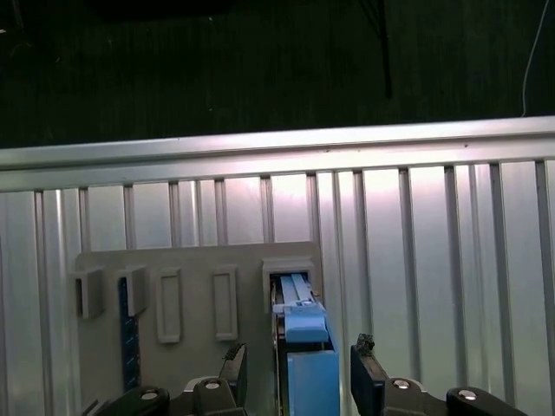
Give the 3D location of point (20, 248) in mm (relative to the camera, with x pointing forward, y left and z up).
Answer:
(292, 222, -31)

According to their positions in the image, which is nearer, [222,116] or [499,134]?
[499,134]

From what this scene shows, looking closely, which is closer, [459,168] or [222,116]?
[459,168]

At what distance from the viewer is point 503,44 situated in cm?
111.1

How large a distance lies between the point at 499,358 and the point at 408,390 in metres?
0.251

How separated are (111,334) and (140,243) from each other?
0.257ft

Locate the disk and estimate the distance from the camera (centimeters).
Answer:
[305,333], 13.3 centimeters

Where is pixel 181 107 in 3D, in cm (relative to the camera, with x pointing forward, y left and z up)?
(108.7, 30.5, 33.3)

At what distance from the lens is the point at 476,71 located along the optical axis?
1104mm

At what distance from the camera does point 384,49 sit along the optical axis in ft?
3.578

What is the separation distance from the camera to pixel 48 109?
109.8 centimetres

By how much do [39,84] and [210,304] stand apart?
1190mm

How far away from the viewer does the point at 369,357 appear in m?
0.129

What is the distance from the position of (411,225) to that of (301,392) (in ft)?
0.656

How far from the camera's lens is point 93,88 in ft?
3.585

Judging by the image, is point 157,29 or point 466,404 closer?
point 466,404

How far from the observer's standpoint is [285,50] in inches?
42.97

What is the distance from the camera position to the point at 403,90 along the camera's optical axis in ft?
3.591
